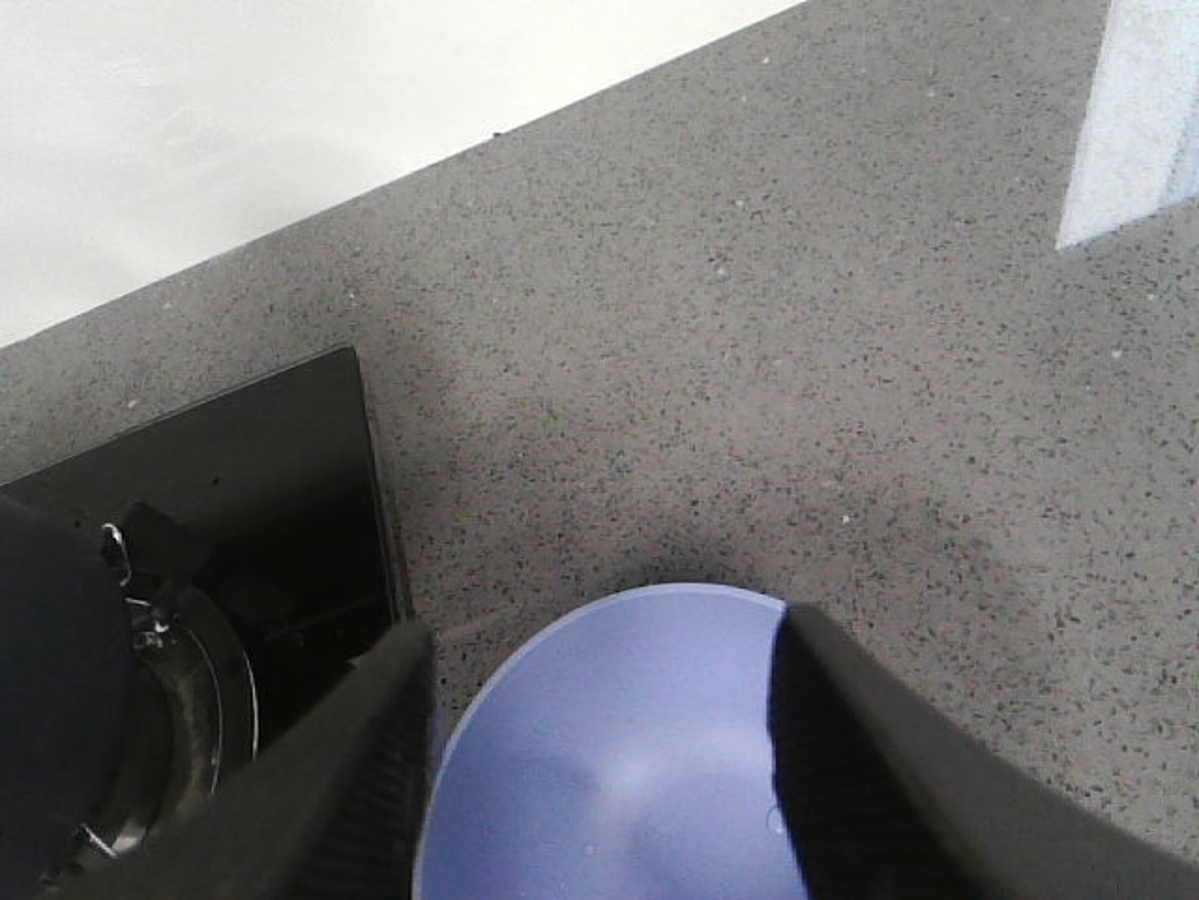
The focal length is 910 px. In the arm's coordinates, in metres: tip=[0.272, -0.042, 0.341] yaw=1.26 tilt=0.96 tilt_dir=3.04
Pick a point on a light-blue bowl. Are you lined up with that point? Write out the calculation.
Light-blue bowl: at (606, 773)
Where the gripper would land if it went straight down: (815, 880)
Offset right in the picture ≈ -0.065 m
Offset up in the picture ≈ 0.036 m
Picture right, in the arm's axes = (cos(yaw), sin(yaw)) = (cos(1.26), sin(1.26)) = (0.306, 0.952)
Picture up, in the arm's axes = (-sin(yaw), cos(yaw)) = (-0.952, 0.306)
Move = offset right * picture right + offset up * picture up = -0.065 * (0.306, 0.952) + 0.036 * (-0.952, 0.306) = (-0.054, -0.051) m
Target = tip + move = (0.272, -0.042) + (-0.054, -0.051) = (0.218, -0.093) m
Distance to move = sqrt((-0.054)^2 + (-0.051)^2) = 0.074 m
Lined up (within 0.02 m)? 0.074 >= 0.02, so no
